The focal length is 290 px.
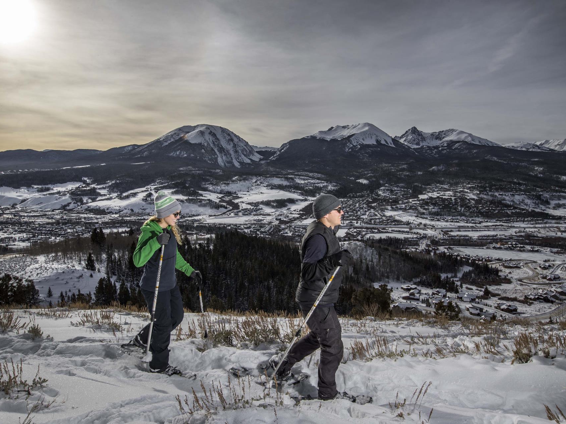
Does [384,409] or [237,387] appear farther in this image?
[237,387]

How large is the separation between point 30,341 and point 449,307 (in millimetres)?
27257

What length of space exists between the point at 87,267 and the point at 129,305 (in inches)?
2148

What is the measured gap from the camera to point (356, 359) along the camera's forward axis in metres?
4.32

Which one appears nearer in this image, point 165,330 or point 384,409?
point 384,409

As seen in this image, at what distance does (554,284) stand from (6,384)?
94.2m

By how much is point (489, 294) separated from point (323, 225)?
247 ft

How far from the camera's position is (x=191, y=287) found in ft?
163

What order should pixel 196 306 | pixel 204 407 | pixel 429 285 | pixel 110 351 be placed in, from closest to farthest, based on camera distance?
1. pixel 204 407
2. pixel 110 351
3. pixel 196 306
4. pixel 429 285

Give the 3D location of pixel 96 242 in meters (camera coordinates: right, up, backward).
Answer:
(-43.39, -7.38, -70.24)

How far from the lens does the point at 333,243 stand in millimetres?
3633

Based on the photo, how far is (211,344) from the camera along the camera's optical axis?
15.8 ft

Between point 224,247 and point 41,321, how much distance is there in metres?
65.0

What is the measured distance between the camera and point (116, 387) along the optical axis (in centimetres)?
314

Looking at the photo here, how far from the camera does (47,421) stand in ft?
7.65

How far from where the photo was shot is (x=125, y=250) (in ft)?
242

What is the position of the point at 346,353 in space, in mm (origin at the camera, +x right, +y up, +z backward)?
(1022, -2260, -4610)

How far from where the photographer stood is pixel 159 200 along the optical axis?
14.3 ft

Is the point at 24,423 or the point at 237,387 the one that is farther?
the point at 237,387

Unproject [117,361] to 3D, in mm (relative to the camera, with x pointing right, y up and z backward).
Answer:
(-2200, -2009, -3997)

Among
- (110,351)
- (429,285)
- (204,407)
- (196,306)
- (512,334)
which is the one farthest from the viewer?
(429,285)

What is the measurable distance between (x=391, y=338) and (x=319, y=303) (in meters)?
3.21

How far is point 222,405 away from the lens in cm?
276
